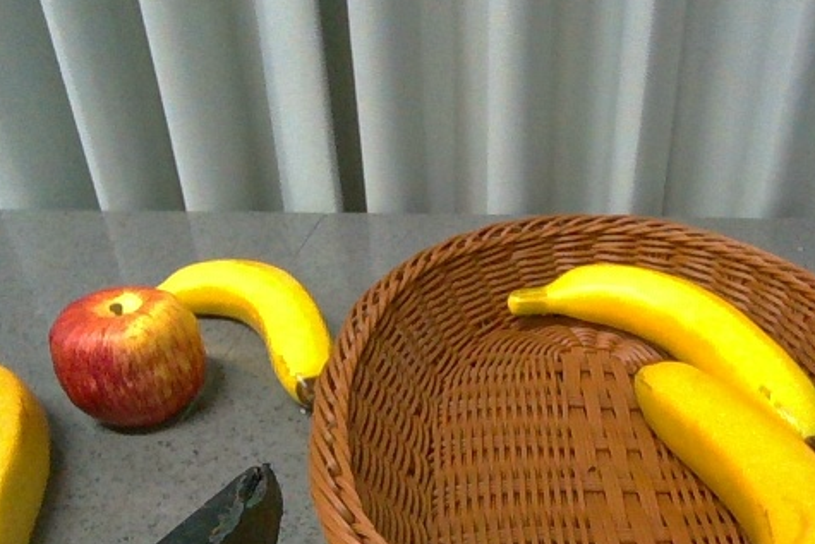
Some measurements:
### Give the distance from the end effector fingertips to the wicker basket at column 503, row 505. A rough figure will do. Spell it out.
Two hundred six millimetres

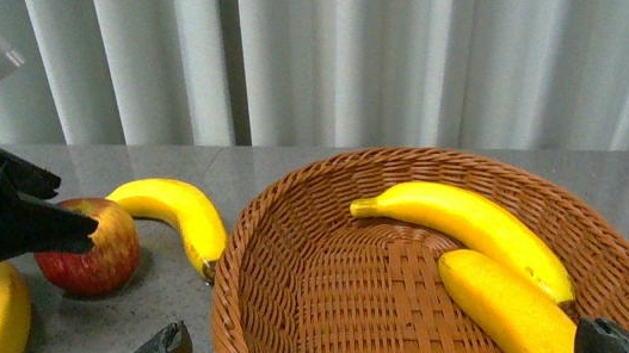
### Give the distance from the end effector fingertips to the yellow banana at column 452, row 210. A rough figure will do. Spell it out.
Three hundred four millimetres

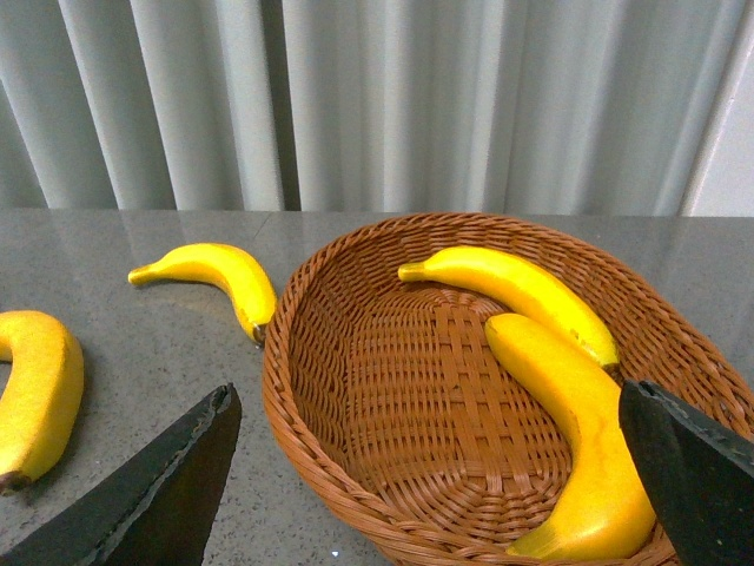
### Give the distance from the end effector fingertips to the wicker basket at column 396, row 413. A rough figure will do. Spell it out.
Two hundred six millimetres

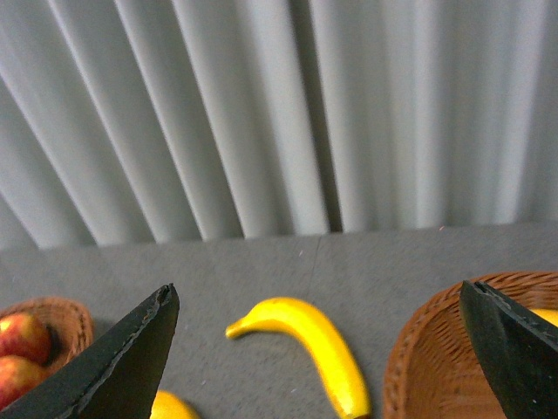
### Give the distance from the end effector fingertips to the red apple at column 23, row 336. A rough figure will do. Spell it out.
Four hundred forty-six millimetres

